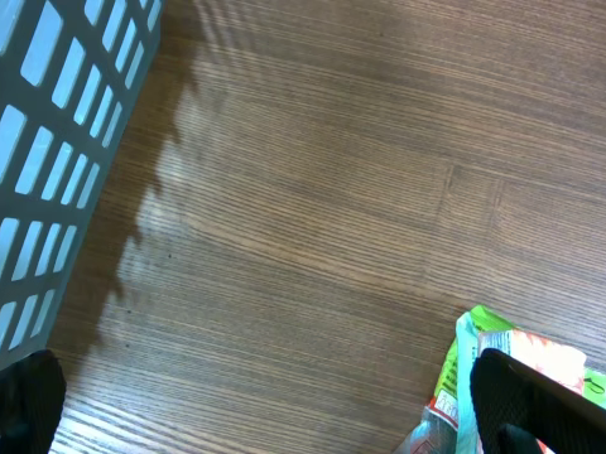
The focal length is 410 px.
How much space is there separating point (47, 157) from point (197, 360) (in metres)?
0.159

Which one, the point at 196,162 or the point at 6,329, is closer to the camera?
the point at 6,329

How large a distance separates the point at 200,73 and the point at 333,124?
0.327ft

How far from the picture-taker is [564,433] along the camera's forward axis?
70 mm

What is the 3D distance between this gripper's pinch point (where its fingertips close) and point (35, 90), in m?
0.128

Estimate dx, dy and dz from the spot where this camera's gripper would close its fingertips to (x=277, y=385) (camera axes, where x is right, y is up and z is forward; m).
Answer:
(-0.009, -0.070, 0.172)

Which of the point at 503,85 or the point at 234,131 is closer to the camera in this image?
the point at 234,131

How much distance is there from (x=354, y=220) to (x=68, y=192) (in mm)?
175

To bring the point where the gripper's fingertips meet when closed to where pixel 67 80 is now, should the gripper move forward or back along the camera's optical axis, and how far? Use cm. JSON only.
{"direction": "forward", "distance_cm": 6.4}

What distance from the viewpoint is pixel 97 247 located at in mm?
264

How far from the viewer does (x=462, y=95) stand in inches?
11.67

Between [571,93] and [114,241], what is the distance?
1.099 feet

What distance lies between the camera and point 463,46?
30.0 centimetres

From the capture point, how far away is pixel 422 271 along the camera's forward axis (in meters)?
0.283

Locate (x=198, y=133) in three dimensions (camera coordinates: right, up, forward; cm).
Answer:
(-7.2, 6.5, 27.7)

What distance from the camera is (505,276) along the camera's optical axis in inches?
11.33

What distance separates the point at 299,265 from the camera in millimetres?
275

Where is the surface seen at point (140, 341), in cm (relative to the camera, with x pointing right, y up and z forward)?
(-10.7, -7.5, 26.1)

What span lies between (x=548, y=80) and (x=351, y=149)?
0.151 meters

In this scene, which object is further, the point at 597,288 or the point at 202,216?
the point at 597,288

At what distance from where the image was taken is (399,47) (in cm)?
29.5

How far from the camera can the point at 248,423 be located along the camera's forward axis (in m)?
0.263

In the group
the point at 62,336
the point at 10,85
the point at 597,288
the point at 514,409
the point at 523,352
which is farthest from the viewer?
the point at 597,288

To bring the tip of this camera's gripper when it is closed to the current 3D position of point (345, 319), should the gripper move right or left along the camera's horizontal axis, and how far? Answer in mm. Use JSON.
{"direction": "right", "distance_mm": 36}

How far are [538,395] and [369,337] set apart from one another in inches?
8.02

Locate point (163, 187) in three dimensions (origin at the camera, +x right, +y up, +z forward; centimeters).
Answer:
(-9.5, 2.7, 27.1)

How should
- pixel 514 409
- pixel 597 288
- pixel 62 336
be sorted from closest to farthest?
pixel 514 409 → pixel 62 336 → pixel 597 288
